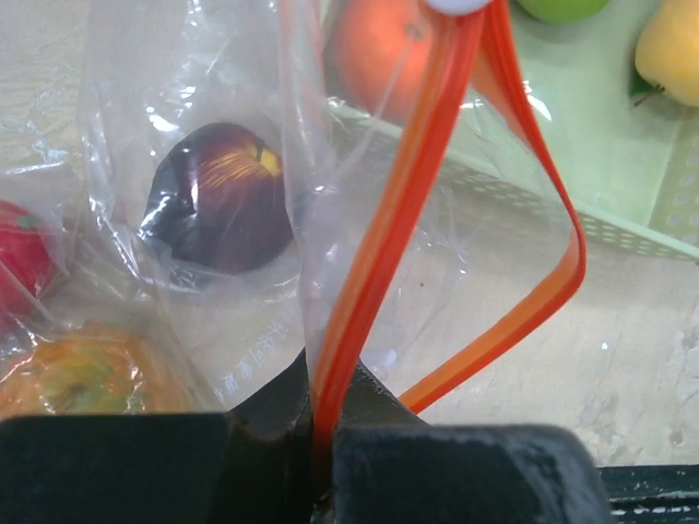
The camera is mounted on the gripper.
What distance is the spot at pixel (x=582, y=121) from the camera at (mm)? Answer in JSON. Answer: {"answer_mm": 303}
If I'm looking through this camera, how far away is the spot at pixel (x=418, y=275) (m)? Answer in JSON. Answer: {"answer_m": 0.29}
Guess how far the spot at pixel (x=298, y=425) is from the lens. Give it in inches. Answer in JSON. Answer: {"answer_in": 3}
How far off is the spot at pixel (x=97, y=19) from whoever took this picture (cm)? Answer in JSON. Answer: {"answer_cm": 24}
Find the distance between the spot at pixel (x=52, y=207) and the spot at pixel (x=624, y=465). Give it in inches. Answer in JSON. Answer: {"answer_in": 18}
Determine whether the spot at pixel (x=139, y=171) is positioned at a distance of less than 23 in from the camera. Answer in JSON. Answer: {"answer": true}
